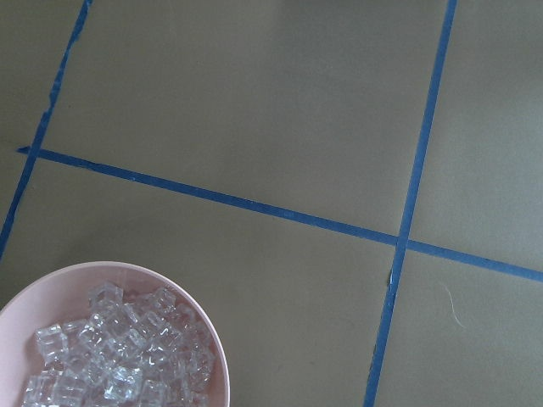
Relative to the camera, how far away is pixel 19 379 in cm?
34.0

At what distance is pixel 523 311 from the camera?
1.299 feet

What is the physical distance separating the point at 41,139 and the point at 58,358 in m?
0.23

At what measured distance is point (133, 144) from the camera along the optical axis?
0.42 meters

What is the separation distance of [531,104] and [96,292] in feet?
1.60

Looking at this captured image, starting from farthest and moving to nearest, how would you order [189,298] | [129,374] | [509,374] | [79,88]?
[79,88] > [509,374] > [129,374] > [189,298]

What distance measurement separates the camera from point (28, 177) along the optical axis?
0.42 metres

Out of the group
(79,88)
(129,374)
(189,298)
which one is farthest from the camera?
(79,88)

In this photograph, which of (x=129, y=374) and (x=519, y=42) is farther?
(x=519, y=42)

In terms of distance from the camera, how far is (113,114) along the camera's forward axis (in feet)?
1.40

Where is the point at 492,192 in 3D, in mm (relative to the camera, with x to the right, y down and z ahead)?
(232, -10, 413)

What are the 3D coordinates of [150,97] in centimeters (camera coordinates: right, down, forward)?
(-13.3, -11.4, 42.8)

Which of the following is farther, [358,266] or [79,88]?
[79,88]

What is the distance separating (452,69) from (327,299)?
286 millimetres

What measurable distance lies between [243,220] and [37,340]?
216 mm

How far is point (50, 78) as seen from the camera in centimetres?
43.2

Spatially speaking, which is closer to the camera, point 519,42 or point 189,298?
point 189,298

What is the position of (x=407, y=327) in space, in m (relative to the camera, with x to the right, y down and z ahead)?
(0.136, 0.126, 0.394)

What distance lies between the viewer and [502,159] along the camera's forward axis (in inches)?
16.46

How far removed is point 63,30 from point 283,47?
24.9 centimetres

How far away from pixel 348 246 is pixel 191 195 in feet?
0.56

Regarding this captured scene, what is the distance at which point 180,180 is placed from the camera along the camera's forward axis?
0.42 m

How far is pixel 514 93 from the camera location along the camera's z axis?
429 mm
